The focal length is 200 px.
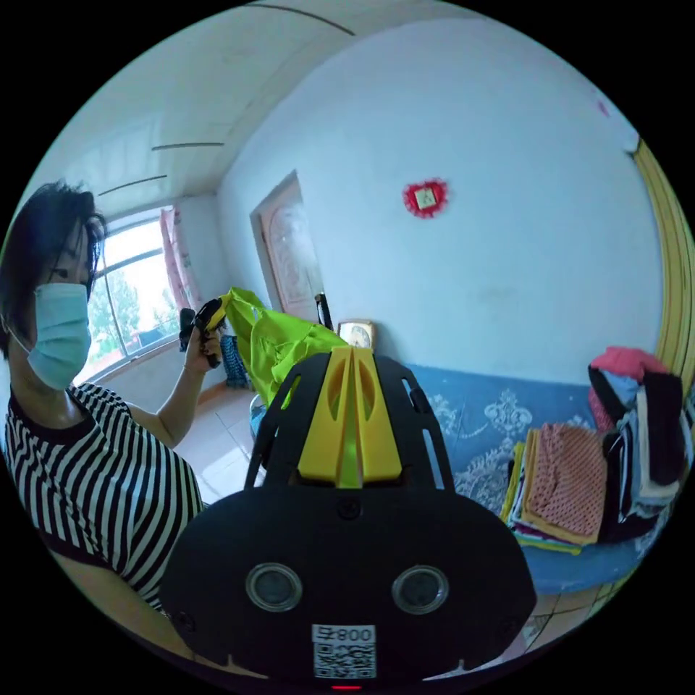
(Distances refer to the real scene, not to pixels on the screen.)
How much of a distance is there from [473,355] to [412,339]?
396 mm

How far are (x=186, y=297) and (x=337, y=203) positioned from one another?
102.52 inches

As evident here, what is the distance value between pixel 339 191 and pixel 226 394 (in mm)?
3206

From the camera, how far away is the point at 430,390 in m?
1.02

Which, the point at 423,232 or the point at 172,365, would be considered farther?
the point at 172,365

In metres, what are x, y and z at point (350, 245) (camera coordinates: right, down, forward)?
(-0.005, -0.725, 1.253)

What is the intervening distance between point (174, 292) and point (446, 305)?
10.872 ft

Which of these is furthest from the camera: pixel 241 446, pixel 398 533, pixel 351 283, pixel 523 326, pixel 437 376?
pixel 241 446

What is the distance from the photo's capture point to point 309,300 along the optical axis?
6.277 ft

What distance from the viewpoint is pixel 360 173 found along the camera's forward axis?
37.28 inches

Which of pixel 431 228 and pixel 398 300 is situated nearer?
pixel 431 228

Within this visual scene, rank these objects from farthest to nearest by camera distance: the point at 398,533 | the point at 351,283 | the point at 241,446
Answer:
the point at 241,446
the point at 351,283
the point at 398,533

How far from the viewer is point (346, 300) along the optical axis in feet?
4.91

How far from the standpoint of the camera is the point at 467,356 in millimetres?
1049

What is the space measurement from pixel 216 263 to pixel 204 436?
252.9 centimetres

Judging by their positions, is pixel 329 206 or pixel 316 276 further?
pixel 316 276

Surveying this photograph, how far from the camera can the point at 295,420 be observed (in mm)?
73

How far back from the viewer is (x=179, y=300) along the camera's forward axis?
2256 mm

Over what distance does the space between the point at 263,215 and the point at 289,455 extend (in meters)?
2.54

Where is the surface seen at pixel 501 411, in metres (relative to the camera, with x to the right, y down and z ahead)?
(0.674, 0.257, 0.738)

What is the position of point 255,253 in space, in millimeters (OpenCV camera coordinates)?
(-1109, -1168, 2057)

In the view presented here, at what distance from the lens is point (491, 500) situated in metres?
0.43

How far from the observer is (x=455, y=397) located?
0.92 metres
